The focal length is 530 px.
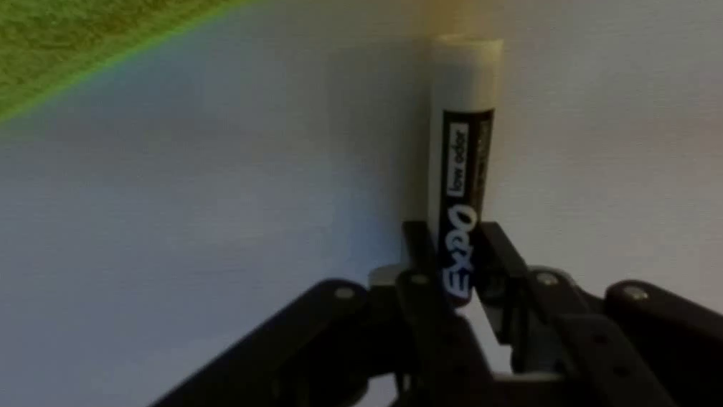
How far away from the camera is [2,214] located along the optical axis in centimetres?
15.8

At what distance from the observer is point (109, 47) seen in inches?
5.52

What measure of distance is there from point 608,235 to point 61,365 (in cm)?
19.6

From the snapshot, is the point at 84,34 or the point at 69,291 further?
the point at 69,291

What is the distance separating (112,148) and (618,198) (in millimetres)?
164

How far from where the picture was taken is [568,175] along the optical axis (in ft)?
0.575

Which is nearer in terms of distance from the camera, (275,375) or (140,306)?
(275,375)

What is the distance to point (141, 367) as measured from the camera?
0.188 meters

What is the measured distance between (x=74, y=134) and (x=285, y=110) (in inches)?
2.38

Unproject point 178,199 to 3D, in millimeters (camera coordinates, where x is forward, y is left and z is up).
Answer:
(163, 57, 1)

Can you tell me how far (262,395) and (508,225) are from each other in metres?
0.115

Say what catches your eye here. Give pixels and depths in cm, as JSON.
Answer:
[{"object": "marker", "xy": [467, 138], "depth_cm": 14.3}]

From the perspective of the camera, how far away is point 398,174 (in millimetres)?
168

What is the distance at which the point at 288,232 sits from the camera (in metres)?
0.172

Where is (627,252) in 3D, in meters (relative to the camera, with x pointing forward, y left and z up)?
(0.191, -0.096, -0.017)

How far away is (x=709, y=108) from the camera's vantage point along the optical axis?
0.171m

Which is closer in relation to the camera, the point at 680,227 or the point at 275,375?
the point at 275,375

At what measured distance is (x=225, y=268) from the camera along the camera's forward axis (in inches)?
6.89
